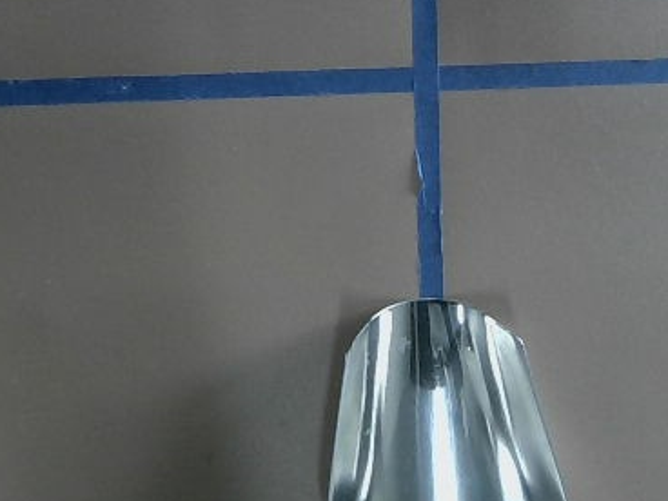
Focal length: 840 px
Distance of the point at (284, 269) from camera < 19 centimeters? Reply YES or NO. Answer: NO.
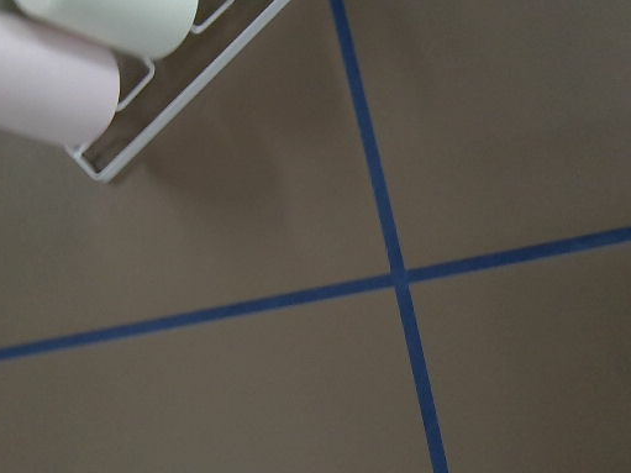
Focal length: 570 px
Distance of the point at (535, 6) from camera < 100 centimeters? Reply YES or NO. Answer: YES.
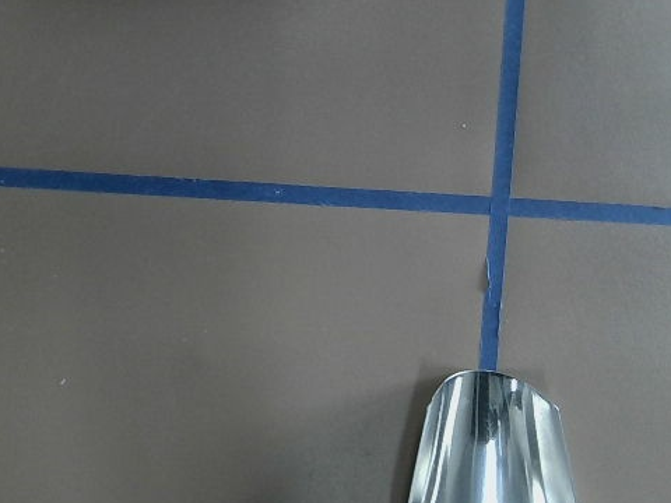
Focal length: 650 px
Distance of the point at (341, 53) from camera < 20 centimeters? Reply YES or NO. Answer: NO.
